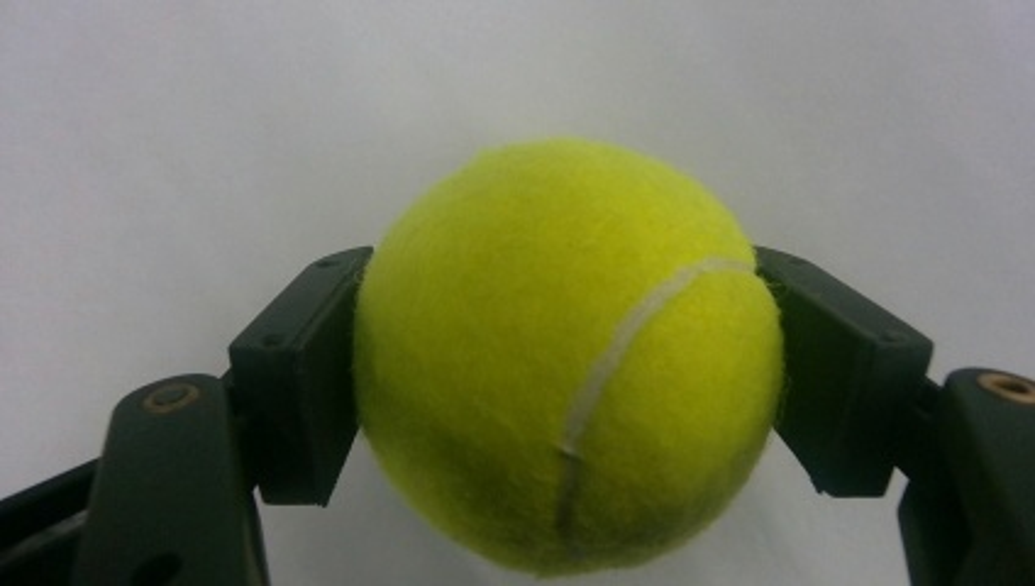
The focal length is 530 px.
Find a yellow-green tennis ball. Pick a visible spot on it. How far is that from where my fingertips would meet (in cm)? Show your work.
Where the fingertips would meet: at (558, 323), depth ≈ 11.2 cm
Yellow-green tennis ball: at (569, 343), depth ≈ 6.3 cm
Ahead = object depth - fingertip depth = 6.3 - 11.2 = -4.9 cm
Right of the fingertips ≈ -0.3 cm
Down from the fingertips ≈ -0.1 cm
Straight-line distance = √(ahead² + right² + down²) = √((-4.9)² + (-0.3)² + (-0.1)²) = 4.9 cm
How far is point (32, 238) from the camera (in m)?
0.13
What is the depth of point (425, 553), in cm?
13.9
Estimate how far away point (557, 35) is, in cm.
13.3
